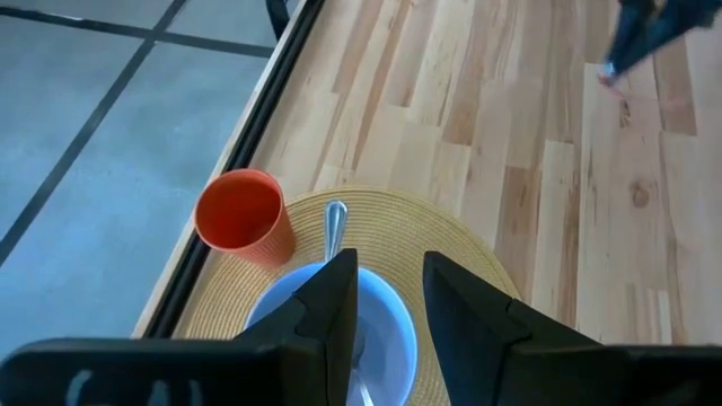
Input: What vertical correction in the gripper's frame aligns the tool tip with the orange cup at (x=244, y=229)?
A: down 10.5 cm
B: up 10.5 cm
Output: A
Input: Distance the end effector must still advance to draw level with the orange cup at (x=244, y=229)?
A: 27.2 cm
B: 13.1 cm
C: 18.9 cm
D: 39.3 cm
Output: A
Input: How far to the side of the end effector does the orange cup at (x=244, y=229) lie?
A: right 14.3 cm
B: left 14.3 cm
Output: B
